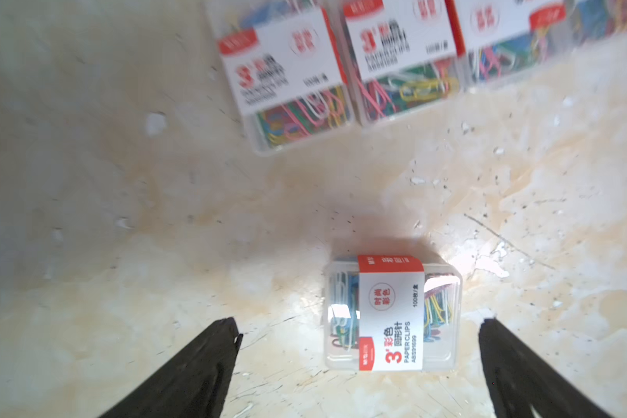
**Tell me which way, left or right, the TCP should go for the labelled case at <311, 116>.**
Left.

**Need depth of the labelled case at <311, 116> from the camera. (Unit: mm) No need to be exact. Spell it out.**
One hundred twenty-two millimetres.

**From the camera's perspective on the wrist, up or down to point at the labelled case at <311, 116>?**
Up.

